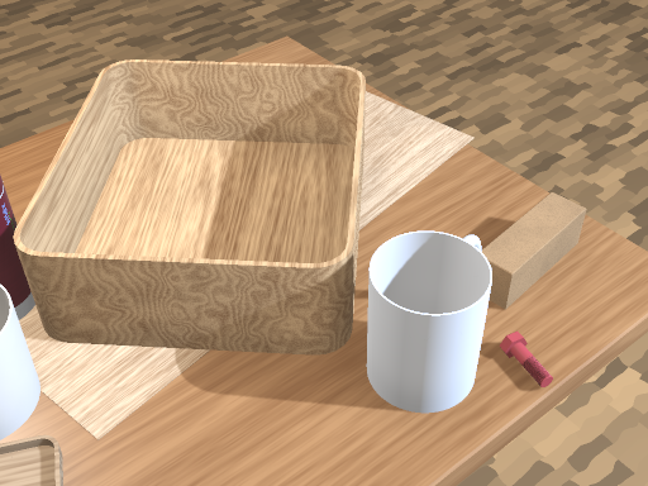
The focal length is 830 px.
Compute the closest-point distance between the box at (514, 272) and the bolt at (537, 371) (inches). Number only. 1.5
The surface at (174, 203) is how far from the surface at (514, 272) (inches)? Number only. 13.1
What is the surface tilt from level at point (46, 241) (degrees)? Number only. 90
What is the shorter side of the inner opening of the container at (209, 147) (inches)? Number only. 9.9
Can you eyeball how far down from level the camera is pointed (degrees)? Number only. 42
